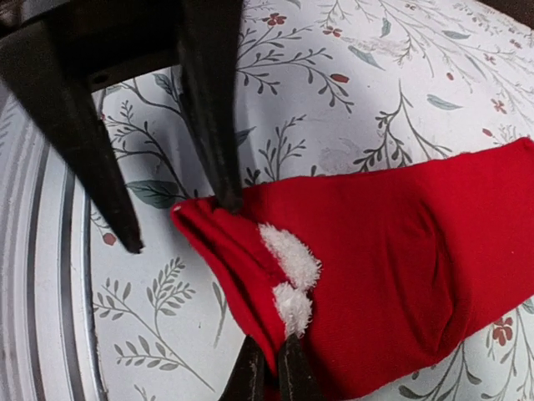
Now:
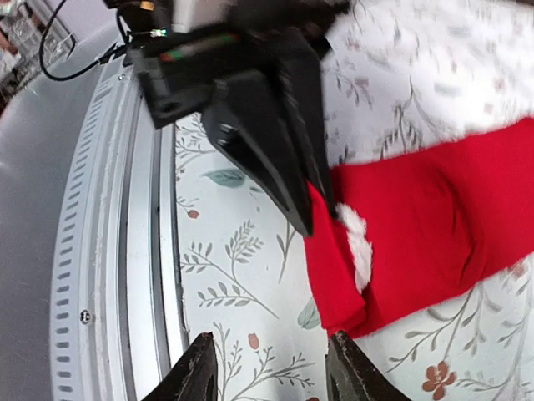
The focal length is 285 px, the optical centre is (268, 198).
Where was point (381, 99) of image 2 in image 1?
[363, 104]
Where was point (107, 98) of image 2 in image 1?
hidden
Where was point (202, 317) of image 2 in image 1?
[121, 377]
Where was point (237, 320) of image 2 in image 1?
[163, 387]
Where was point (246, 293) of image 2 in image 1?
[173, 355]
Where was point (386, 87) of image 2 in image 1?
[370, 88]
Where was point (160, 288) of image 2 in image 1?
[72, 332]
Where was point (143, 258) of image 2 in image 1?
[52, 289]
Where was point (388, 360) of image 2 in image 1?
out of view
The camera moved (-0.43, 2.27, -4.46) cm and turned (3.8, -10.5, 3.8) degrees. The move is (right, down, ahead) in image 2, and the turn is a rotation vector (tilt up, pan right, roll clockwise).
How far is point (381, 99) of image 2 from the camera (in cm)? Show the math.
In image 1: (363, 104)
Lens distortion: too large to triangulate
Depth ≈ 18.4 cm
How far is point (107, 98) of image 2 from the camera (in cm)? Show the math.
In image 1: hidden, so can't triangulate
Depth ≈ 29.1 cm
